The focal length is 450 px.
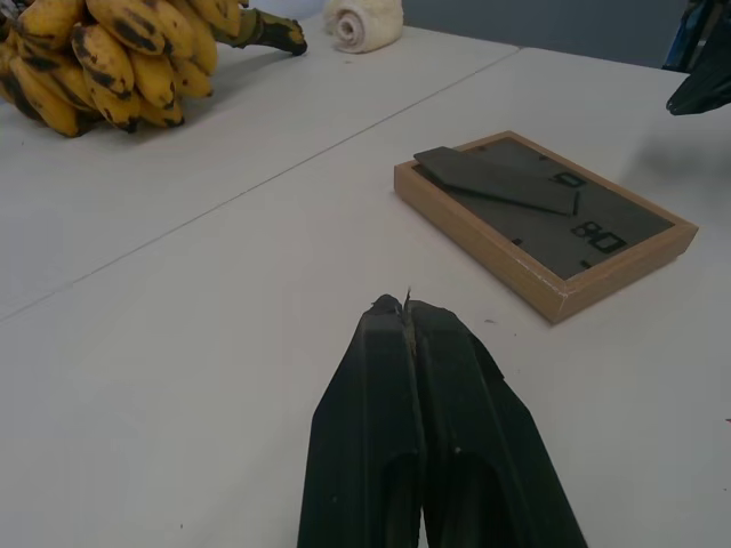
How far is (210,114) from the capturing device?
494 mm

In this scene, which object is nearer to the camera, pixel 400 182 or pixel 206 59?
pixel 400 182

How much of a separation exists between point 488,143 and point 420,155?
64 mm

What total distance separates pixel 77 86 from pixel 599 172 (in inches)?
19.00

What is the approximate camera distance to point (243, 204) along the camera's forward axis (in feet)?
1.15

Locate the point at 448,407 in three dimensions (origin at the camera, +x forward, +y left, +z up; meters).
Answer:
(0.062, -0.012, -0.018)

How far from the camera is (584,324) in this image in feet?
0.83

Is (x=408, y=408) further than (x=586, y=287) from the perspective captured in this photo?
No

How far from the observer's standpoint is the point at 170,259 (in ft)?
1.00

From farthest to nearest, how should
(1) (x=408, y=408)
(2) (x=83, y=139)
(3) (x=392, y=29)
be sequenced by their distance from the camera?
1. (3) (x=392, y=29)
2. (2) (x=83, y=139)
3. (1) (x=408, y=408)

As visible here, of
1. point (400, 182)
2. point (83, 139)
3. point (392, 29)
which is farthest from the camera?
point (392, 29)

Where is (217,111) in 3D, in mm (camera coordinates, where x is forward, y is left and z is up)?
(499, 162, 183)

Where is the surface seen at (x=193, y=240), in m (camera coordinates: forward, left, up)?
(0.321, 0.121, 0.026)

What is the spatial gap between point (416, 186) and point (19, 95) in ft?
1.45

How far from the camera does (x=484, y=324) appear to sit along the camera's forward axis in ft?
0.84

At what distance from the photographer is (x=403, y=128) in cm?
44.3

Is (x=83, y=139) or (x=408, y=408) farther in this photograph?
(x=83, y=139)

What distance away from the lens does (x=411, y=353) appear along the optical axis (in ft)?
0.24

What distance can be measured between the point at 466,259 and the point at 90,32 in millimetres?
378

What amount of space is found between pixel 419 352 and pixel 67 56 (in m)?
0.49

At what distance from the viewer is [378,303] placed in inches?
3.60

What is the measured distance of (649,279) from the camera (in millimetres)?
280

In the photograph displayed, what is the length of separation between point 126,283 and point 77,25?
0.27 metres
